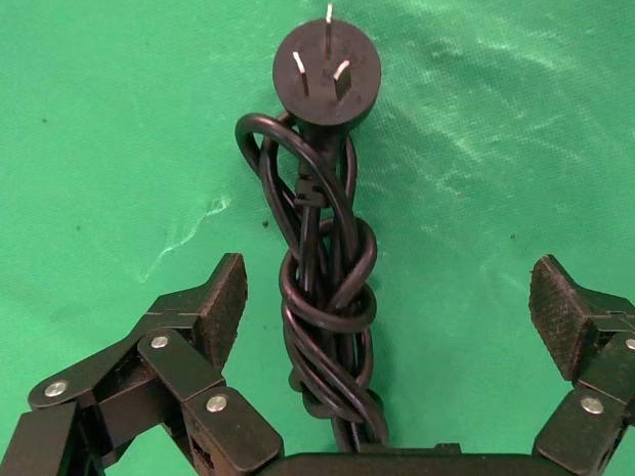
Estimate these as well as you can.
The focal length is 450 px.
How far into the scene is the spot at (503, 208), counting from the camera? Answer: about 6.8 inches
how far is the spot at (188, 171) from the spot at (358, 402) in real life Answer: about 4.7 inches
Depth to the spot at (527, 343), please. Answer: about 7.2 inches
Give me the range from the camera to the spot at (188, 171). Answer: about 7.8 inches
